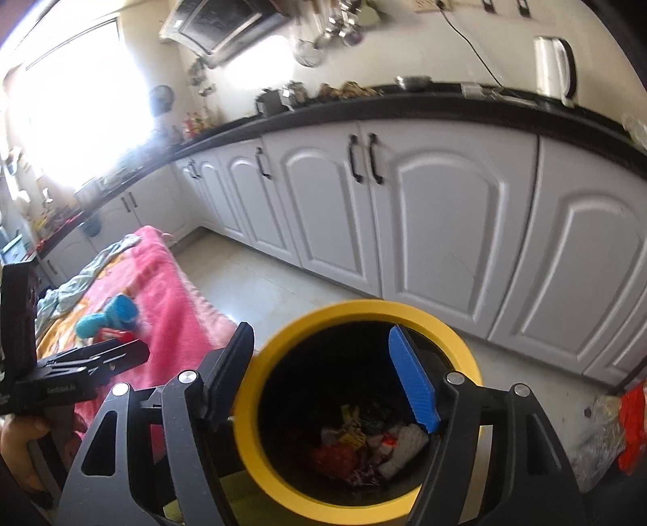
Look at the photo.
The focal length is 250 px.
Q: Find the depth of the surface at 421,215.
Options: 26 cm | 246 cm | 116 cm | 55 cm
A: 55 cm
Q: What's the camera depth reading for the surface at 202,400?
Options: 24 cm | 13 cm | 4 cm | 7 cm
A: 7 cm
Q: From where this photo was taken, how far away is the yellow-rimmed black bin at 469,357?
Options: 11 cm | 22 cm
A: 22 cm
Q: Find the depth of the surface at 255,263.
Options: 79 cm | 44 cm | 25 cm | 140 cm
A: 140 cm
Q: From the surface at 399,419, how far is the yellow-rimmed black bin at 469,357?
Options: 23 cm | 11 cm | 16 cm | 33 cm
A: 23 cm
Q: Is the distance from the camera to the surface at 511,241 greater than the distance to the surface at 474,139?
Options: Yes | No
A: Yes
